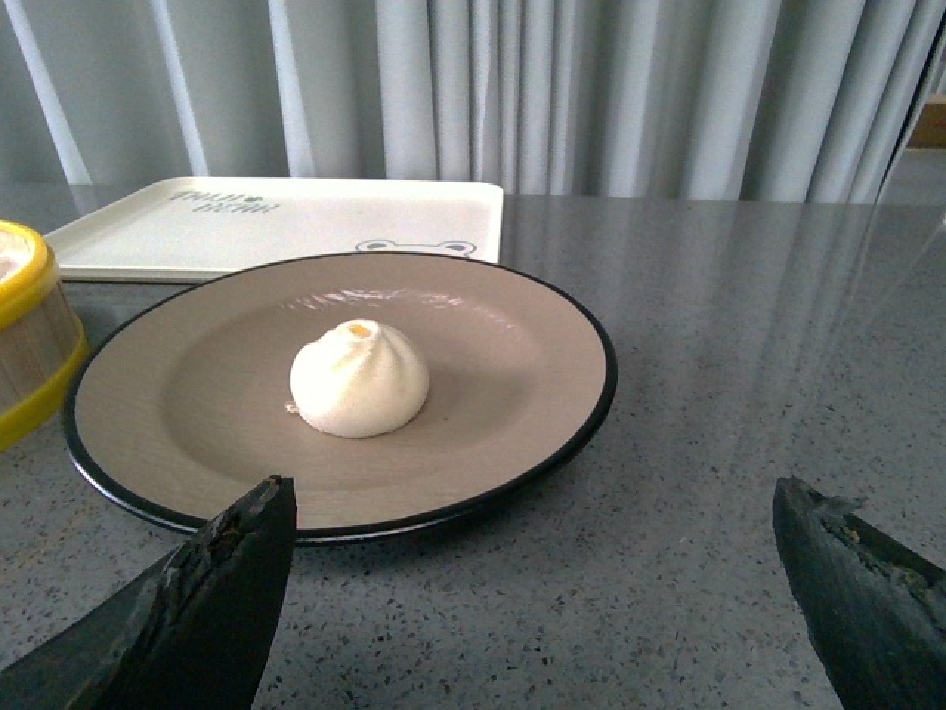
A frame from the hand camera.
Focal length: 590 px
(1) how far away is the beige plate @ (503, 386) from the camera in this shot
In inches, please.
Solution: 10.6
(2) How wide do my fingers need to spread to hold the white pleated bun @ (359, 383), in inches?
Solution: 2.1
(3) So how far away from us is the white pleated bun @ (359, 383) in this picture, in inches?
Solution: 9.0
